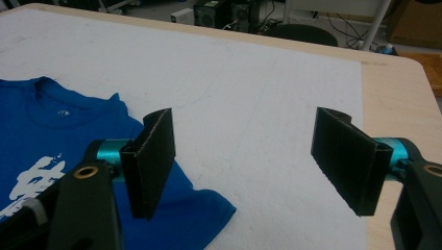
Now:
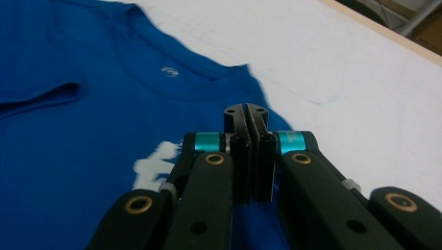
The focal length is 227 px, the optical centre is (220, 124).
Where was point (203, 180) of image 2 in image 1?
on the gripper
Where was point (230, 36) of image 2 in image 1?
[120, 79]
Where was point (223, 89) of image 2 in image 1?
[96, 113]
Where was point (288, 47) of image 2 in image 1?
[167, 74]
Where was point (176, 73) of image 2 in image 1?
[67, 112]
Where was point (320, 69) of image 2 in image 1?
[192, 82]
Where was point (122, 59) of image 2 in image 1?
[30, 113]
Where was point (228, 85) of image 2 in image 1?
[100, 110]
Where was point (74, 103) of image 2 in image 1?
out of view
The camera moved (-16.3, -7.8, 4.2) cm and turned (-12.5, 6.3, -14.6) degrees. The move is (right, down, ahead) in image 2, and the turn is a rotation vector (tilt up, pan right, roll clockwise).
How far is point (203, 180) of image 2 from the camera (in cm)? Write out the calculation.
In image 1: it moves with the camera, so can't triangulate
Depth: about 6.3 cm
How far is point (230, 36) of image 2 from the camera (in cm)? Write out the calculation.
In image 1: (120, 79)
Lens distortion: small
Corrected for the turn = (120, 79) rotated by (12.5, -6.3, 14.6) degrees = (102, -11)
Shift in x = 102 - 230 = -128 px
Pixels from centre = 102 - 220 = -118 px
Depth = (focal length * move right - pixels from centre * move ahead) / shift = (227 * (-16.3) - (-118) * 4.2) / (-128) = (-3700.1 - (-495.6)) / (-128) = -3204.5 / (-128) = 25.0 cm
